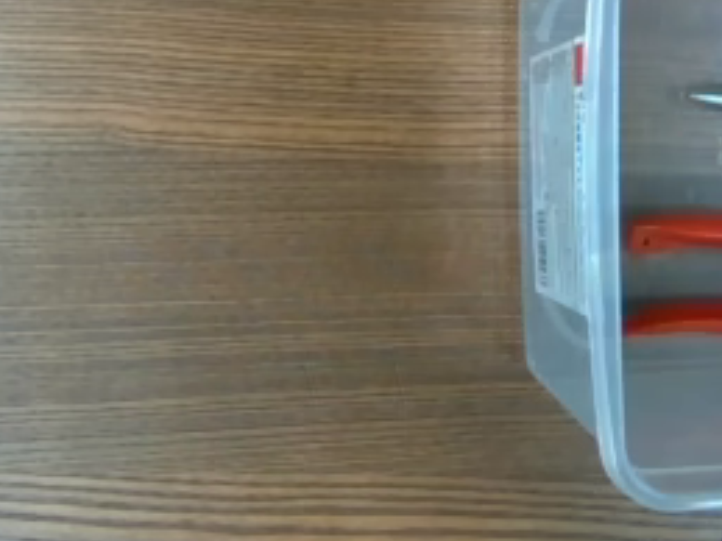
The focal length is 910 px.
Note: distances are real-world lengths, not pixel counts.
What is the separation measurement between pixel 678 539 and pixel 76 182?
26.8 cm

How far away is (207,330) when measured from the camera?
0.33 metres

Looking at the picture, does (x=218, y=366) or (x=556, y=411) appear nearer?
(x=218, y=366)

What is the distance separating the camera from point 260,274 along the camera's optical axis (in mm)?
329

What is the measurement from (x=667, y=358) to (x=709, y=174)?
0.237ft

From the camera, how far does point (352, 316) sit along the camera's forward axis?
0.34 m

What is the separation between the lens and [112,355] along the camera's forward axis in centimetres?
32.4

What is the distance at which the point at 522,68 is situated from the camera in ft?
1.09

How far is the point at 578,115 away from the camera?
253 millimetres

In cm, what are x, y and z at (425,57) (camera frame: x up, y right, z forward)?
(7.8, 2.3, 32.8)

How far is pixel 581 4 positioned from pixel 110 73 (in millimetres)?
162

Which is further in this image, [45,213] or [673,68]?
[673,68]

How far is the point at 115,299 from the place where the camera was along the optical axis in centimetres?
32.2

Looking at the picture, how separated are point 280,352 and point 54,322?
8.2 cm

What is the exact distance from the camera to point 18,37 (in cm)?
30.4

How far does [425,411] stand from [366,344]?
34 mm

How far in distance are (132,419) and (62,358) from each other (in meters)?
0.03

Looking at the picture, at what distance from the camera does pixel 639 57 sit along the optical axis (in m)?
0.34

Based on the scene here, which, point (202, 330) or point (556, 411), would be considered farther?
point (556, 411)

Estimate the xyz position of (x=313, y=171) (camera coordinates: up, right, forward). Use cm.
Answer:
(3.6, -1.8, 32.7)

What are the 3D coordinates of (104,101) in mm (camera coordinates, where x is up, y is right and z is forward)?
(60, -91, 311)
